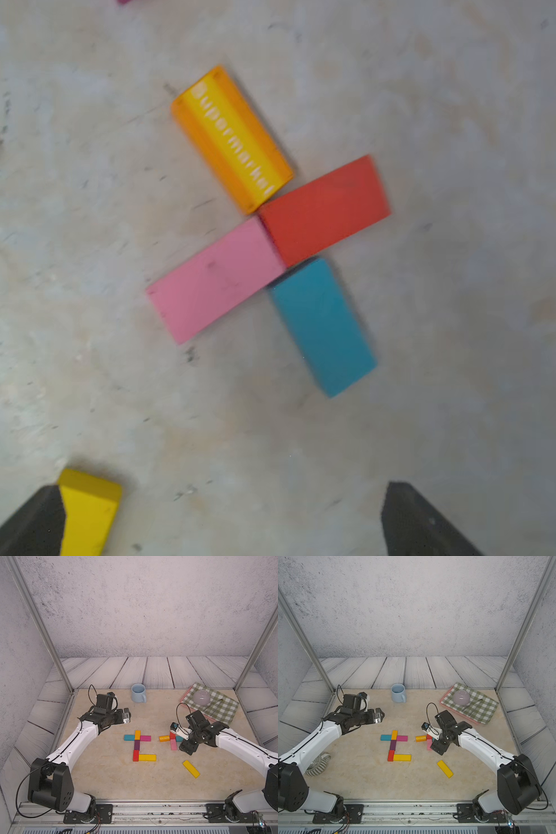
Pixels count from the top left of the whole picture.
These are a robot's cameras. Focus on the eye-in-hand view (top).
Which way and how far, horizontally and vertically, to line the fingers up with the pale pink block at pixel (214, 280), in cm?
Left 0.7 cm, up 0.7 cm.
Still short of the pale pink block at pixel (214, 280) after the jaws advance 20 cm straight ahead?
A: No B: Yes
A
